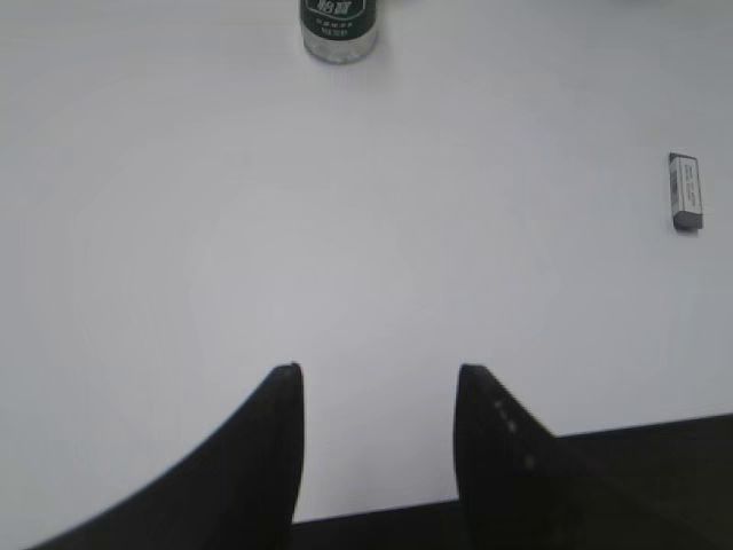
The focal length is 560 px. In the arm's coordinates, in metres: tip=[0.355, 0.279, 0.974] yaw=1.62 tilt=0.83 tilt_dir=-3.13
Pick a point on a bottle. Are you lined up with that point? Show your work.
Bottle: pixel (339, 28)
Where the gripper would land if it went straight down: (352, 482)
Gap right in the picture ≈ -0.016 m
Gap up in the picture ≈ 0.298 m
Picture right, in the arm's axes = (cos(yaw), sin(yaw)) = (cos(1.62), sin(1.62)) = (-0.049, 0.999)
Picture up, in the arm's axes = (-sin(yaw), cos(yaw)) = (-0.999, -0.049)
Move = gap right · picture right + gap up · picture up = -0.016 · (-0.049, 0.999) + 0.298 · (-0.999, -0.049) = (-0.297, -0.031) m
Target = tip + move = (0.355, 0.279) + (-0.297, -0.031) = (0.058, 0.248) m
Length of the move = √((-0.297)² + (-0.031)²) = 0.299 m
Lined up (within 0.02 m)? 0.299 ≥ 0.02, so no
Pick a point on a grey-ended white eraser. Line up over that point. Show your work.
Grey-ended white eraser: pixel (683, 166)
Where the gripper would land if it went straight down: (352, 482)
Gap right in the picture ≈ 0.223 m
Gap up in the picture ≈ 0.205 m
Picture right, in the arm's axes = (cos(yaw), sin(yaw)) = (cos(1.62), sin(1.62)) = (-0.049, 0.999)
Picture up, in the arm's axes = (-sin(yaw), cos(yaw)) = (-0.999, -0.049)
Move = gap right · picture right + gap up · picture up = 0.223 · (-0.049, 0.999) + 0.205 · (-0.999, -0.049) = (-0.216, 0.213) m
Target = tip + move = (0.355, 0.279) + (-0.216, 0.213) = (0.139, 0.492) m
Length of the move = √((-0.216)² + 0.213²) = 0.303 m
Already lined up (within 0.02 m)? 0.303 ≥ 0.02, so no
